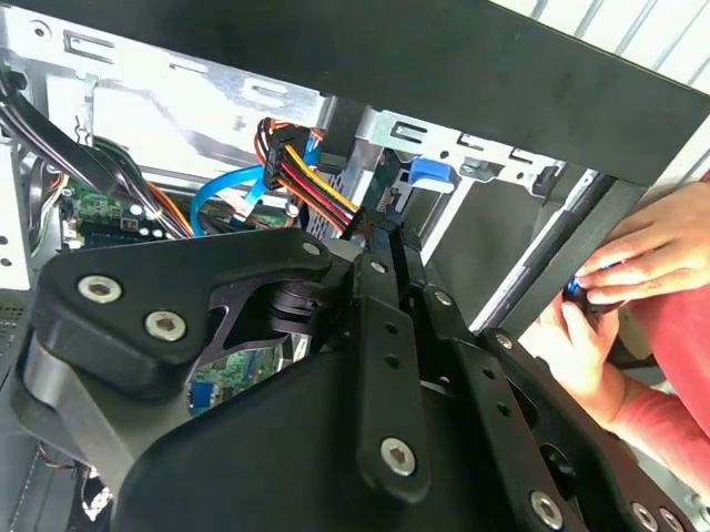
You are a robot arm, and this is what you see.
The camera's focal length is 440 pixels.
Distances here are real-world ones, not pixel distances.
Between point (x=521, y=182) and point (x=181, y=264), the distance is 14.2 centimeters.
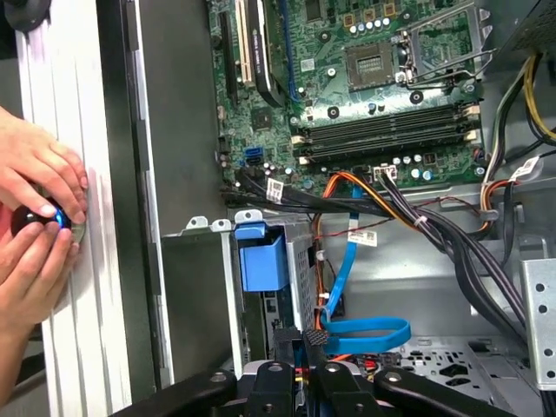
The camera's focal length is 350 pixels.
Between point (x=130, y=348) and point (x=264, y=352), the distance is 8.1 centimeters.
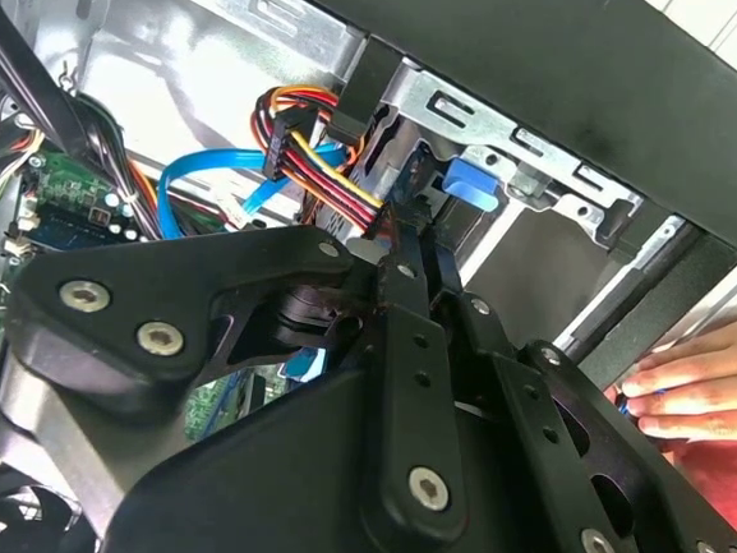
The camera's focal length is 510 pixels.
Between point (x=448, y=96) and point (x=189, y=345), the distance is 8.8 centimeters.
